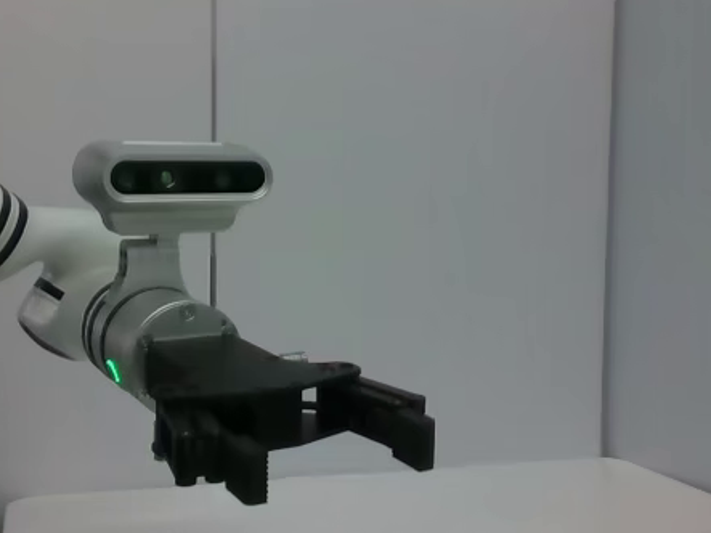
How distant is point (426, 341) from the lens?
92.9cm

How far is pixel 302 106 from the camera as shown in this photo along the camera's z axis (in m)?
0.87

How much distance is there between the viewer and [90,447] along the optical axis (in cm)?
82.9

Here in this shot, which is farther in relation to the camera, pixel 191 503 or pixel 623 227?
pixel 623 227

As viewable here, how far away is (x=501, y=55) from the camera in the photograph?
0.93m

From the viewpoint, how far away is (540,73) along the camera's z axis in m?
0.95

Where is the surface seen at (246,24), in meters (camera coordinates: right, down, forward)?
(-0.095, -0.211, 0.848)

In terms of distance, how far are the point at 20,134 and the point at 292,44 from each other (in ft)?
0.81

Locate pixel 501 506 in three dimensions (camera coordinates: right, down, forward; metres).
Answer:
(0.121, 0.200, 0.818)

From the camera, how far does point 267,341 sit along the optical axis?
880mm

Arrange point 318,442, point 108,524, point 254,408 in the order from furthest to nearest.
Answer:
point 318,442 > point 108,524 > point 254,408

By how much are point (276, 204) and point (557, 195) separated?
28.6cm

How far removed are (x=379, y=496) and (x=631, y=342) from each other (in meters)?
0.31

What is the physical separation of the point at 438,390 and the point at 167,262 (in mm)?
478

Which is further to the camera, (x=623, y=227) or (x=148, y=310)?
(x=623, y=227)

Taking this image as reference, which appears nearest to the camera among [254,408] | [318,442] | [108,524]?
[254,408]

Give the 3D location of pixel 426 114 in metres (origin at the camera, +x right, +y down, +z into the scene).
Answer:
(0.066, -0.142, 0.911)

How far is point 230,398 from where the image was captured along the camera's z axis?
0.41 metres

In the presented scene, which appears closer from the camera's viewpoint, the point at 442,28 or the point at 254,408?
the point at 254,408

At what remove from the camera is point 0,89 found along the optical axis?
2.579 feet

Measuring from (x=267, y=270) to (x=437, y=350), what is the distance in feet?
0.61

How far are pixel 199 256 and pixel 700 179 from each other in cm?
44.8

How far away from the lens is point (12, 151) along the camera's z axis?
2.603 feet
